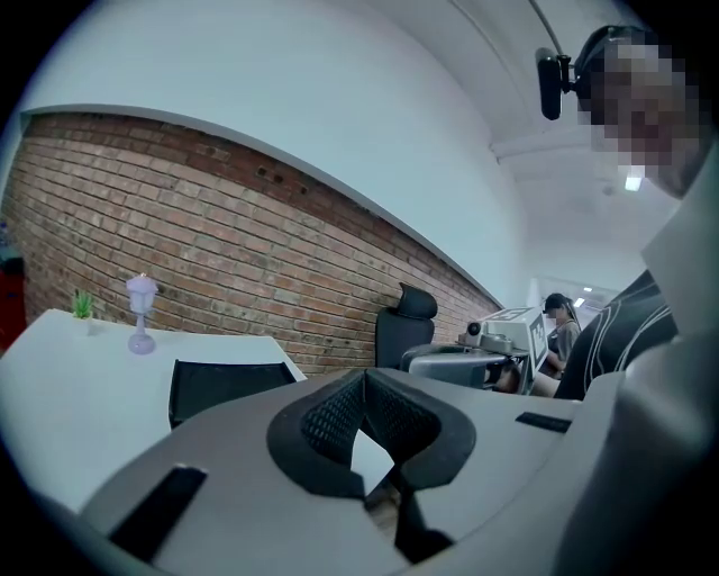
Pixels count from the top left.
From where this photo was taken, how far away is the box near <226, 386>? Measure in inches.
9.4 inches.

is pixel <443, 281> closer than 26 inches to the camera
Nope.

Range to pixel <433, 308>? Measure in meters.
0.907 meters.

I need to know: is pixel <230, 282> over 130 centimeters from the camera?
Nope.

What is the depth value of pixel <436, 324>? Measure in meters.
1.296 meters.

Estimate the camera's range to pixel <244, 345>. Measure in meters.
0.481 meters.

